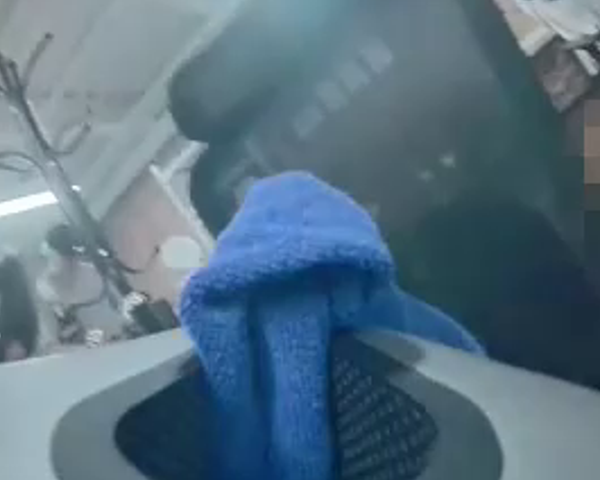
Estimate the camera's range to the cloth located at column 277, row 338.

3.8 in

Depth of the spot at column 413, row 268 from the viewer?

14.3 in

Which is at a greater distance from the camera, the spot at column 200, row 333 or the spot at column 424, row 139?

the spot at column 424, row 139

What's the depth of the spot at column 275, row 125 in this frame?

16.8 in

Range to the spot at column 361, row 295?

4.0 in

